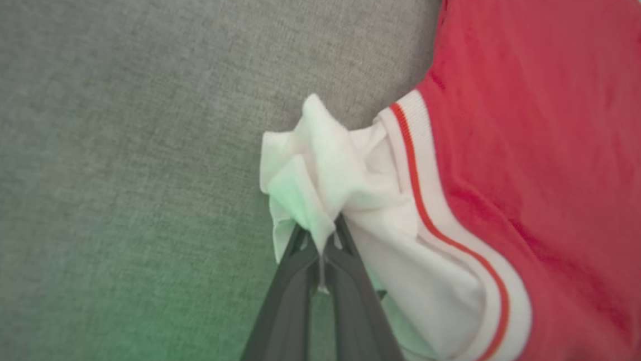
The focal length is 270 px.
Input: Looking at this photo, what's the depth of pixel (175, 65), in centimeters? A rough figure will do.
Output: 9 centimeters from the camera.
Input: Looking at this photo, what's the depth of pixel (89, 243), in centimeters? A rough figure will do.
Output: The depth is 8 centimeters.
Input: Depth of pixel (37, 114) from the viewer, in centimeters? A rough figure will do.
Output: It's 8 centimeters away.
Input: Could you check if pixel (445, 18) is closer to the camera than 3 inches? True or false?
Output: False.
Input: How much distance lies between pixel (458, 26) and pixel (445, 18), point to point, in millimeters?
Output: It comes to 7 millimeters.
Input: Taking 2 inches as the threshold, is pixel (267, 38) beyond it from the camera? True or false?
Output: True.
